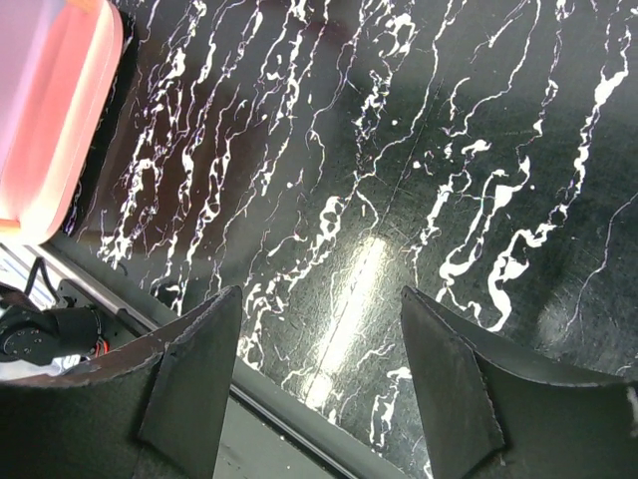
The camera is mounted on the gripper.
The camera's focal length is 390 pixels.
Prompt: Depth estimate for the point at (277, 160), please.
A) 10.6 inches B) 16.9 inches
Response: B) 16.9 inches

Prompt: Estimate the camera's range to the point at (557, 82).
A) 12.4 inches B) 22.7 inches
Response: A) 12.4 inches

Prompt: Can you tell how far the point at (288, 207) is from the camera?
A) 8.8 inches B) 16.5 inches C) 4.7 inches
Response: B) 16.5 inches

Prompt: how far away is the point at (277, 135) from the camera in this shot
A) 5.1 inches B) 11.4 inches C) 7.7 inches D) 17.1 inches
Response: D) 17.1 inches

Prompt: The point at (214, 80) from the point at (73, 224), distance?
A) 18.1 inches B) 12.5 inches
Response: B) 12.5 inches

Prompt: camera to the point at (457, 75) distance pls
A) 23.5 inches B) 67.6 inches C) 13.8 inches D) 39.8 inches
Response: C) 13.8 inches

